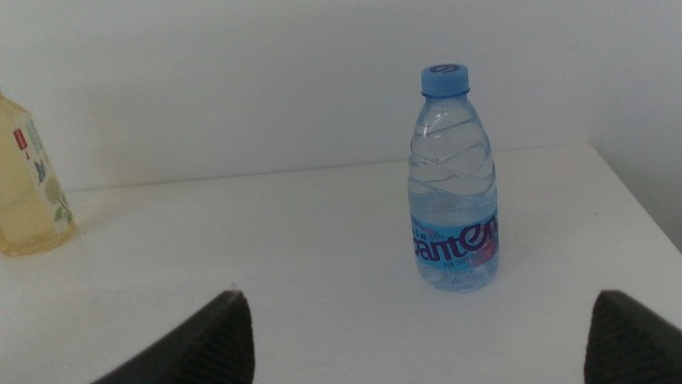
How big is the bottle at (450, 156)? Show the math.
Real size ≈ 16.2 cm
Opposite edges: (448, 64), (455, 290)
Size in pixels = √((455 - 448)² + (290 - 64)²) = 226 px
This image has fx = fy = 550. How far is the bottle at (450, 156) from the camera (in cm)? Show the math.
Distance = focal length × real size / size in pixels = 550 × 16.2 / 226 = 39.4 cm
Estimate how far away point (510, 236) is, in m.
0.476
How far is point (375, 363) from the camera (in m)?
0.358
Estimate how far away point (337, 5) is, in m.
0.571
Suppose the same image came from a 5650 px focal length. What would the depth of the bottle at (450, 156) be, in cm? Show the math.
Distance = focal length × real size / size in pixels = 5650 × 16.2 / 226 = 405.0 cm
